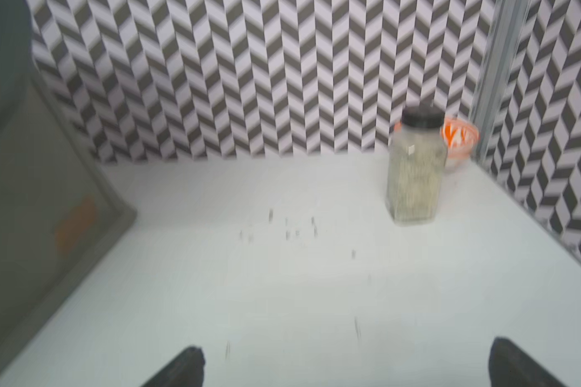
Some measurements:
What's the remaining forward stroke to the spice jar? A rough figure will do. 214 millimeters
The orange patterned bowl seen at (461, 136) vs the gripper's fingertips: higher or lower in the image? higher
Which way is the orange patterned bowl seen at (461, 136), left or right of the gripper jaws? right
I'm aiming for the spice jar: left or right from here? right
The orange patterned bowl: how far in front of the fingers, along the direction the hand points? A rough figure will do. 352 millimeters
